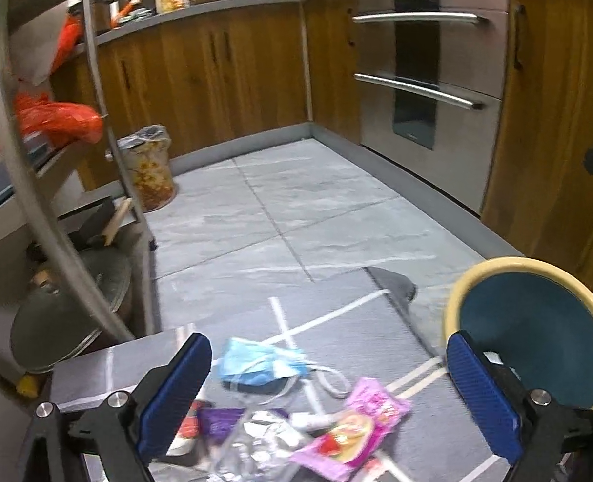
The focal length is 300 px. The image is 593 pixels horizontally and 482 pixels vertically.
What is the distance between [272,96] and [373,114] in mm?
596

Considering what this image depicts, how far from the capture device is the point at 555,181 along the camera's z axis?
424 mm

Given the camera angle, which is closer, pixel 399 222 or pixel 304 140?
pixel 399 222

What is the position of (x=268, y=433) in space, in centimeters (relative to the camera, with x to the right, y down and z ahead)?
(-2.8, 16.8, 22.4)

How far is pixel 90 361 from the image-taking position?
324 mm

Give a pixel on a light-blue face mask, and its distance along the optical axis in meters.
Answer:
(261,359), 0.287 meters

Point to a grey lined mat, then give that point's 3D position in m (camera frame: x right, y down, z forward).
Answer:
(447, 461), at (0.131, 0.199, 0.191)

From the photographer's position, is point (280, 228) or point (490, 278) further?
point (280, 228)

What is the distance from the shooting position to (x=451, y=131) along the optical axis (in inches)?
26.10

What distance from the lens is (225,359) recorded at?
11.52 inches

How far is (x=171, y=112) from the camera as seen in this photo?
3.924 feet

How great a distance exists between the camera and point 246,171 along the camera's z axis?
1.30 metres

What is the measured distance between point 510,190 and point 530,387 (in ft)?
1.40

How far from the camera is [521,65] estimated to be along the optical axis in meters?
0.40

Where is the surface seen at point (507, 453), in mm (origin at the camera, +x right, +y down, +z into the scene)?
(53, 55, 48)

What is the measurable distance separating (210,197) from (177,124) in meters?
0.43

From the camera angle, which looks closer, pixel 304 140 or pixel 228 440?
pixel 228 440

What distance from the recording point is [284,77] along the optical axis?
130.7 cm

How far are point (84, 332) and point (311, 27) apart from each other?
139.0 cm

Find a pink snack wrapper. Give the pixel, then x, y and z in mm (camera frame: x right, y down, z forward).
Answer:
(355, 428), at (42, 144, 196)
